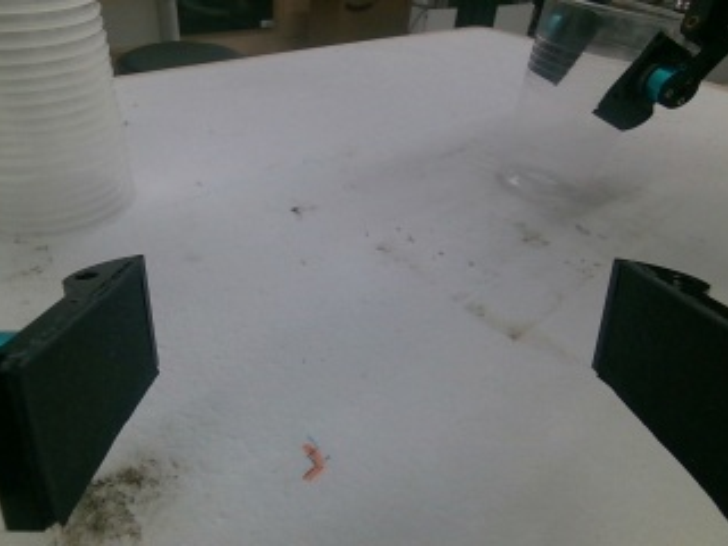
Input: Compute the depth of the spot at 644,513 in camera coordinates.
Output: 14.0 cm
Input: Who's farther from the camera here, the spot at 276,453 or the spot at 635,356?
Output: the spot at 276,453
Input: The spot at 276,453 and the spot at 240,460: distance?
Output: 1.0 cm
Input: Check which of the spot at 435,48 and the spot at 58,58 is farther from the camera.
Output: the spot at 435,48
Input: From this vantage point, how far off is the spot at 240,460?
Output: 13.7 cm
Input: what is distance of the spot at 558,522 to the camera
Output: 13.4 cm
